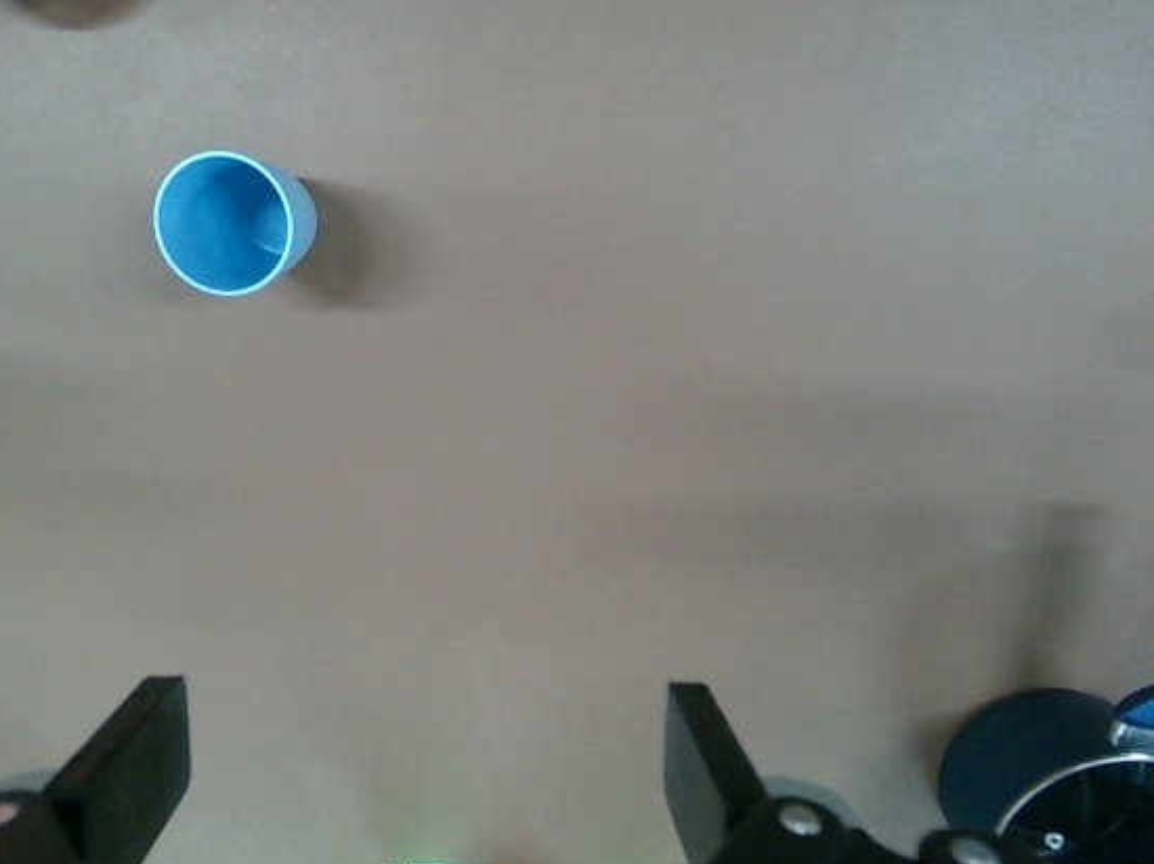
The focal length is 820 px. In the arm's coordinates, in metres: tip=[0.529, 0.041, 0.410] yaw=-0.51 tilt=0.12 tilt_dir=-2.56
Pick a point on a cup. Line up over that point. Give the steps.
Cup: pixel (233, 214)
Spot straight below the gripper: (500, 357)
Error right in the picture ≈ -0.176 m
Error up in the picture ≈ 0.098 m
Picture right, in the arm's axes = (cos(yaw), sin(yaw)) = (cos(-0.51), sin(-0.51)) = (0.873, -0.488)
Picture up, in the arm's axes = (-sin(yaw), cos(yaw)) = (0.488, 0.873)
Move = error right * picture right + error up * picture up = -0.176 * (0.873, -0.488) + 0.098 * (0.488, 0.873) = (-0.106, 0.171) m
Target = tip + move = (0.529, 0.041) + (-0.106, 0.171) = (0.423, 0.212) m
Length of the move = sqrt((-0.106)^2 + 0.171^2) = 0.201 m
Already lined up (within 0.02 m)? 0.201 >= 0.02, so no
